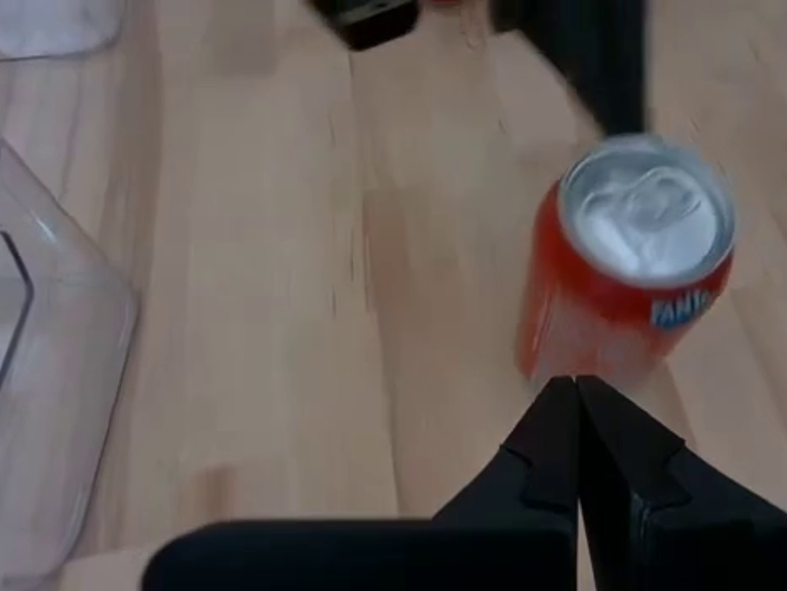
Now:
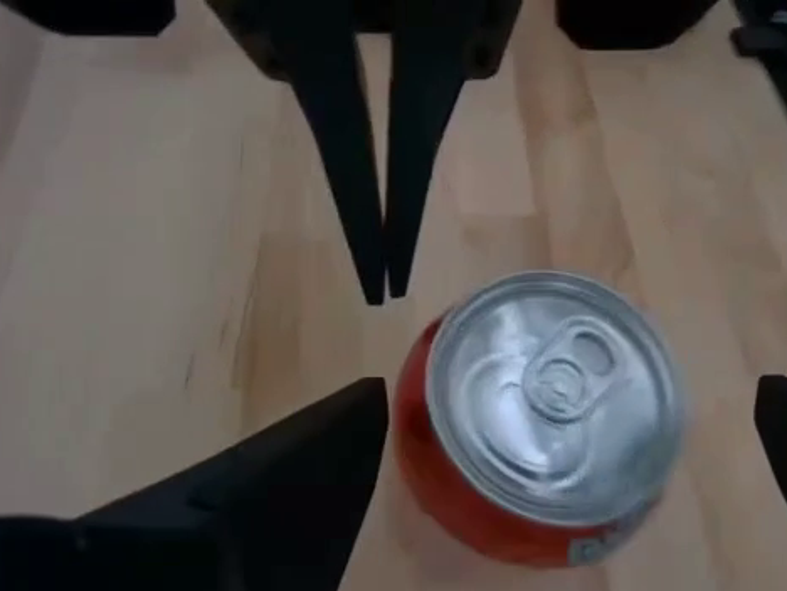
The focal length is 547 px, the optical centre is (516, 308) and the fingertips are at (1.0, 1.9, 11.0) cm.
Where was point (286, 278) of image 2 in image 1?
[389, 222]
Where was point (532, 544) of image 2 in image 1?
[629, 320]
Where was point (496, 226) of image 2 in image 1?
[551, 152]
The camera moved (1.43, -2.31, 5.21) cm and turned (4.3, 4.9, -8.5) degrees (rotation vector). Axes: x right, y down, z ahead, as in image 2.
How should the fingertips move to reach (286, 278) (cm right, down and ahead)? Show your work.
Match in image 1: (389, 222)
Lens distortion: small
With the camera's turn undone = (389, 222) rotated by (-4.3, -4.9, 8.5) degrees = (352, 241)
Parallax in x = 352 - 286 = 66 px
Pixels from centre = 352 - 516 = -164 px
Depth = (focal length * move right - pixels from centre * move ahead) / parallax = (547 * 1.43 - (-164) * 5.21) / 66 = (782.21 - (-854.44)) / 66 = 1636.65 / 66 = 24.8 cm
Right of the camera = (x - centre x) * depth / focal length = (286 - 516) * 24.8 / 547 = -10.4 cm
Down from the camera = (y - centre y) * depth / focal length = (278 - 308) * 24.8 / 547 = -1.4 cm
From the fingertips = (right, down, depth) - fingertips = (-10.4, -1.4, 24.8) - (1.0, 1.9, 11.0) = (-11.4, -3.3, 13.8) cm
Would closing now pinch that exact spot? no
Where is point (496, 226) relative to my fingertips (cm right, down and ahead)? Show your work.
Match in image 1: (551, 152)
Lens distortion: small
With the camera's turn undone = (551, 152) rotated by (-4.3, -4.9, 8.5) degrees = (523, 199)
Parallax in x = 523 - 496 = 27 px
Pixels from centre = 523 - 516 = 7 px
Depth = (focal length * move right - pixels from centre * move ahead) / parallax = (547 * 1.43 - 7 * 5.21) / 27 = (782.21 - 36.47) / 27 = 745.74 / 27 = 27.6 cm
Right of the camera = (x - centre x) * depth / focal length = (496 - 516) * 27.6 / 547 = -1.0 cm
Down from the camera = (y - centre y) * depth / focal length = (226 - 308) * 27.6 / 547 = -4.1 cm
From the fingertips = (right, down, depth) - fingertips = (-1.0, -4.1, 27.6) - (1.0, 1.9, 11.0) = (-2.0, -6.0, 16.6) cm
Would closing now pinch that exact spot? no
